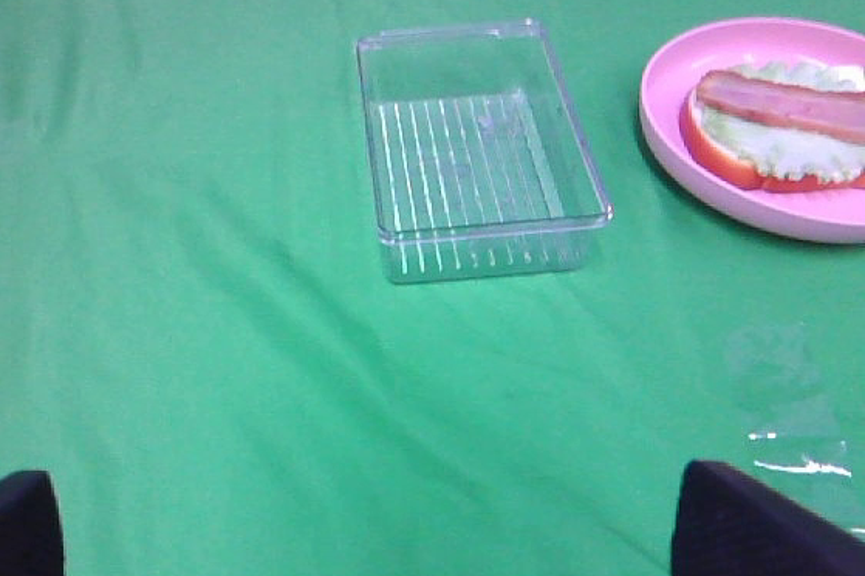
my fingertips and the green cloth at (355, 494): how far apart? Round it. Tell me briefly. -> My estimate: 0.27 m.
